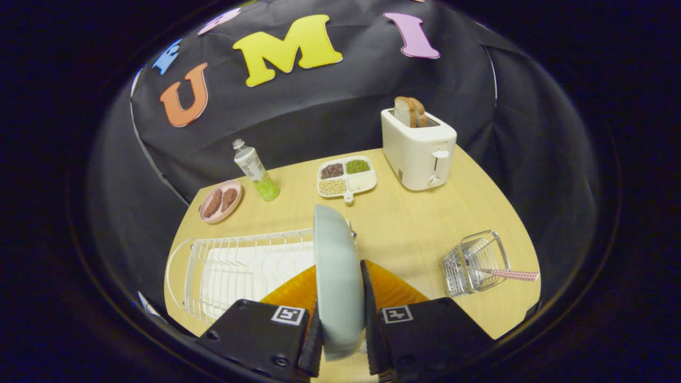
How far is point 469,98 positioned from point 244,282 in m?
1.031

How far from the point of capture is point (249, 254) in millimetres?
336

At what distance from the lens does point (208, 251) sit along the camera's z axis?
0.346 metres

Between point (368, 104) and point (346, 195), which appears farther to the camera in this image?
point (368, 104)

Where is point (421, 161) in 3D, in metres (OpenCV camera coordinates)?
(0.160, -0.084, 0.329)

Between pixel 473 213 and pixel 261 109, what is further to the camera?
pixel 261 109

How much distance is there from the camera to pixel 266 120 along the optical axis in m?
0.497

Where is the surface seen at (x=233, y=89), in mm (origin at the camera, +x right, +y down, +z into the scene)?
(-384, -420, 371)

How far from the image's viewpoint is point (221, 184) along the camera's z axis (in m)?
0.559

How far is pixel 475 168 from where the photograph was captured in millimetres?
453

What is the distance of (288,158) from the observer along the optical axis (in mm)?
628

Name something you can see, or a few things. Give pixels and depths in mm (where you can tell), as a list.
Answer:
- light wooden table (404, 223): 352 mm
- pale blue-grey round plate (336, 276)
- small silver wire basket (473, 263)
- red-and-white patterned handle (513, 274)
- white wire dish rack (239, 268)

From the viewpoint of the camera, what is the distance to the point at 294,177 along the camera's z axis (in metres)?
0.568

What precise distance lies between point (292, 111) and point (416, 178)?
458 mm

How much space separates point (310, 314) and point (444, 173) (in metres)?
0.407

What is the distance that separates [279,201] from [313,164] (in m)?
0.222

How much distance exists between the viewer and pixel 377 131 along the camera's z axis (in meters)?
0.585

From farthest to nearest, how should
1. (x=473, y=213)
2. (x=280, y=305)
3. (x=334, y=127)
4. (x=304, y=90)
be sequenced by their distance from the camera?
(x=334, y=127) > (x=304, y=90) > (x=473, y=213) > (x=280, y=305)
